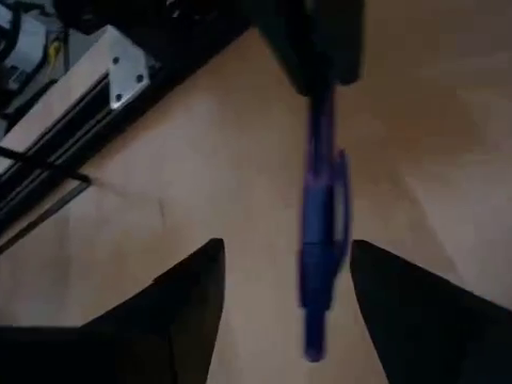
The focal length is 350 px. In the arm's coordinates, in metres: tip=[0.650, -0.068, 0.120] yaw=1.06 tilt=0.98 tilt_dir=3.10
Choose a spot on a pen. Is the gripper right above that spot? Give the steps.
Pen: at (321, 228)
Going straight down, the gripper lands at: (293, 259)
Error right in the picture: about 0.012 m
Error up in the picture: about 0.008 m
Picture right, in the arm's axes = (cos(yaw), sin(yaw)) = (cos(1.06), sin(1.06)) = (0.489, 0.872)
Picture up, in the arm's axes = (-sin(yaw), cos(yaw)) = (-0.872, 0.489)
Move = error right * picture right + error up * picture up = 0.012 * (0.489, 0.872) + 0.008 * (-0.872, 0.489) = (-0.001, 0.014) m
New position = tip + move = (0.650, -0.068) + (-0.001, 0.014) = (0.649, -0.054) m
Length of the move = sqrt((-0.001)^2 + 0.014^2) = 0.014 m
Lined up (within 0.02 m)? 0.014 < 0.02, so yes
